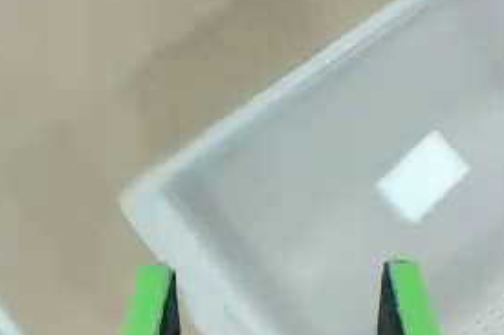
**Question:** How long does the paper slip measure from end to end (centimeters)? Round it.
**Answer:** 5 cm

